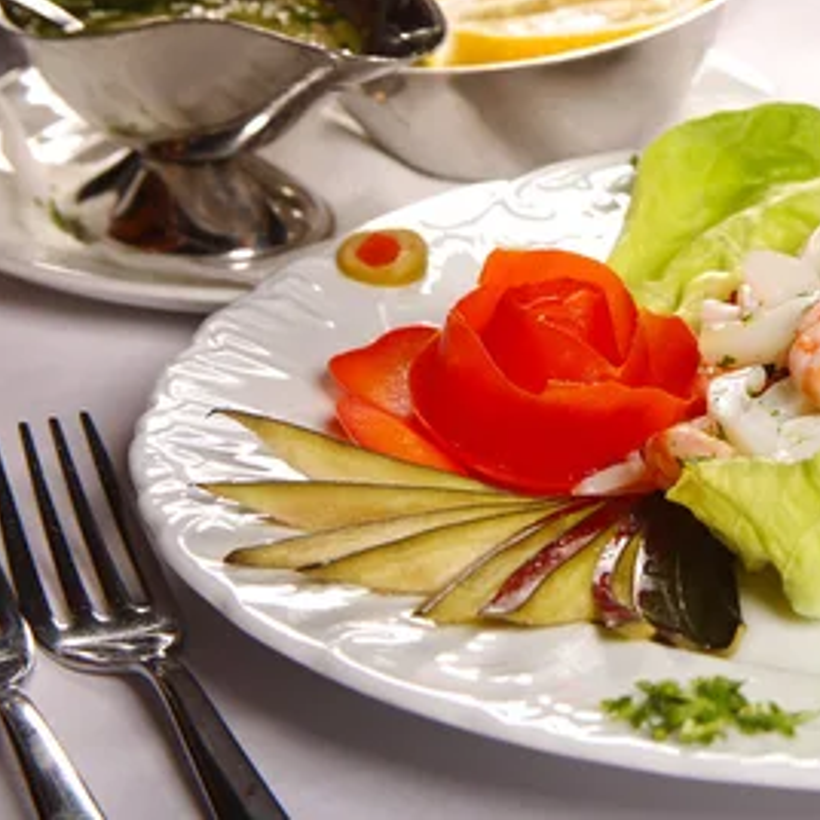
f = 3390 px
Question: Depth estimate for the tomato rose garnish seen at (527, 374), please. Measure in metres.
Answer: About 0.653 m from the camera.

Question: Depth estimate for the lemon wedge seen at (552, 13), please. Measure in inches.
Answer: The lemon wedge seen at (552, 13) sits about 33.5 in away.

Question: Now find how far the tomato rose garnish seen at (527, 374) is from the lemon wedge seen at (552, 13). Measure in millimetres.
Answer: I get 215 mm.

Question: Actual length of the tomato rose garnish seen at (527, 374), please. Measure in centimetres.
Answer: Around 6.9 cm long.

